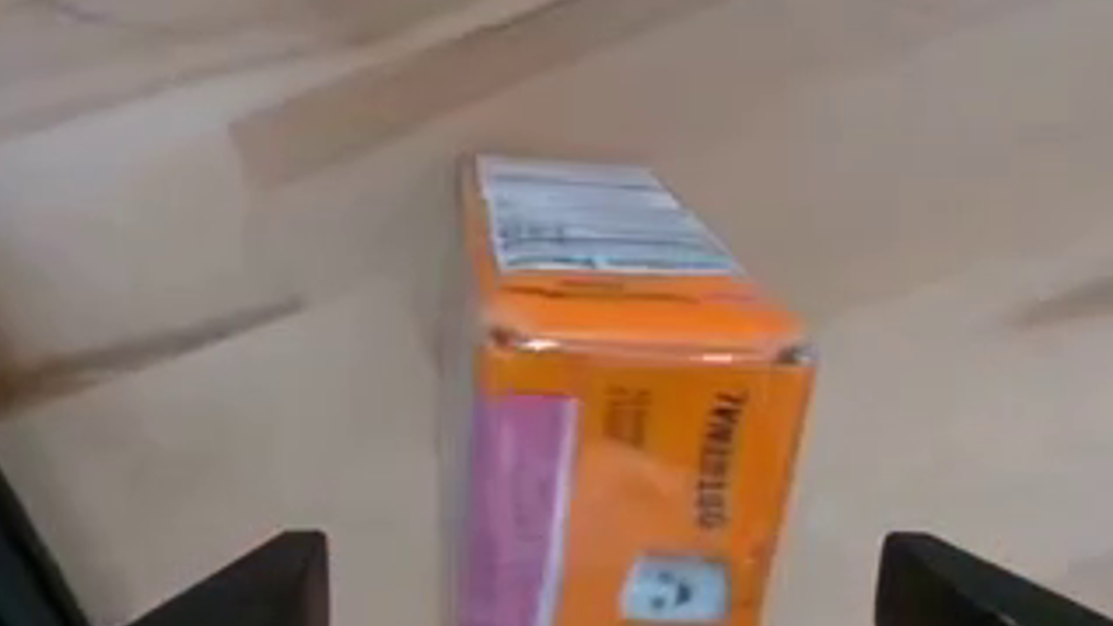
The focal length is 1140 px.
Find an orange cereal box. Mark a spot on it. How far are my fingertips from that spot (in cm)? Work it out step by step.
Where the fingertips would meet: pixel (620, 589), depth ≈ 11.0 cm
Orange cereal box: pixel (617, 529), depth ≈ 14.5 cm
Forward = object depth - fingertip depth = 14.5 - 11.0 = 3.5 cm
Right of the fingertips ≈ 0.3 cm
Down from the fingertips ≈ -0.1 cm
Distance = √(forward² + right² + down²) = √(3.5² + 0.3² + (-0.1)²) = 3.5 cm
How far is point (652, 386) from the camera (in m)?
0.138
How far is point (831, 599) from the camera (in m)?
0.299
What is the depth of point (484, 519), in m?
0.145
